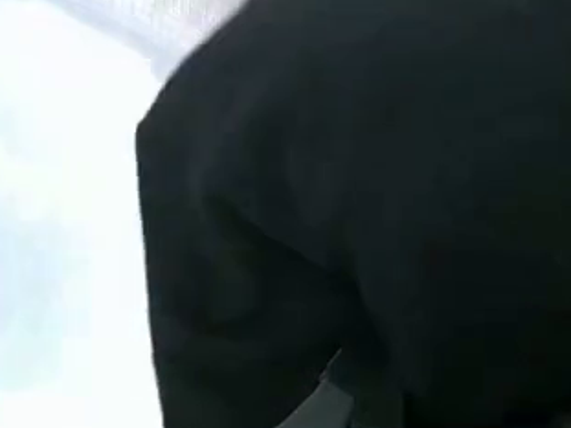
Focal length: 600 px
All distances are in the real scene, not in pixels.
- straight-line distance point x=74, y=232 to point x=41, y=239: 2.9 cm.
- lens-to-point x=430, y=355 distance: 8.0 cm.
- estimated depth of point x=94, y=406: 37.1 cm.
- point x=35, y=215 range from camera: 45.7 cm.
